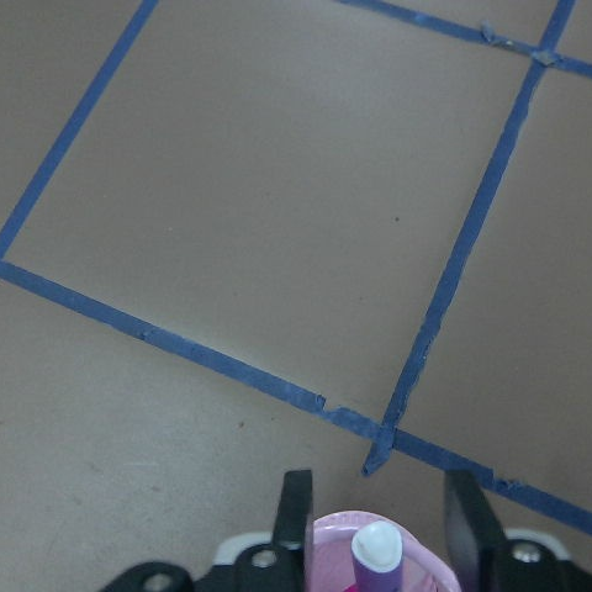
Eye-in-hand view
how far forward must the claw go to be level with the purple pen
=> 8 mm
How far above or below the gripper's pointing line is the purple pen in the wrist camera image?
=> down: 16 mm
